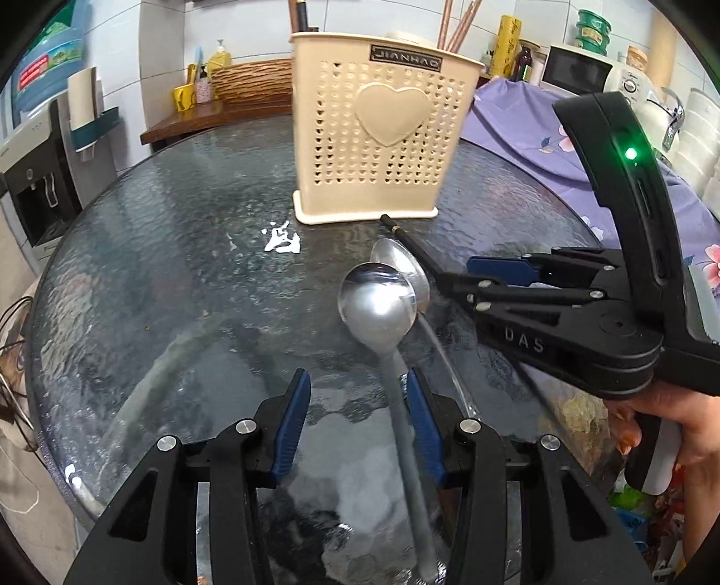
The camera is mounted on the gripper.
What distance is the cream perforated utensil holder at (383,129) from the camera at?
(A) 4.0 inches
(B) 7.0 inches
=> (B) 7.0 inches
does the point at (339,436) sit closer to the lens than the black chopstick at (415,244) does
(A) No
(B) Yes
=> (B) Yes
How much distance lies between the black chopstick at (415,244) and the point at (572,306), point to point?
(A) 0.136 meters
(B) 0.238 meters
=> (A) 0.136 meters
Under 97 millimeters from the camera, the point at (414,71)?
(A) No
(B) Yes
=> (A) No
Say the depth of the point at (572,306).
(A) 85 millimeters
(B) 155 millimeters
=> (A) 85 millimeters
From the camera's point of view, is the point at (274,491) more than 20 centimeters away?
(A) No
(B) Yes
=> (A) No
